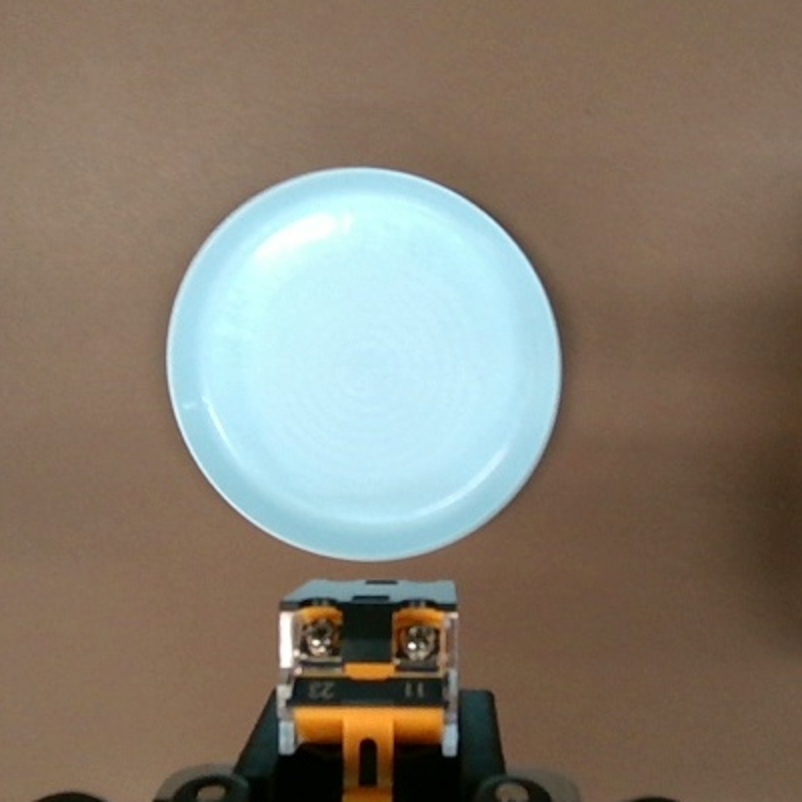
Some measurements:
To pick up the blue plate, how wide is it across?
[a] 4.6cm
[b] 18.6cm
[c] 9.3cm
[b] 18.6cm
What's the range from the camera to the blue plate?
[a] 37.6cm
[b] 59.9cm
[c] 23.6cm
[a] 37.6cm
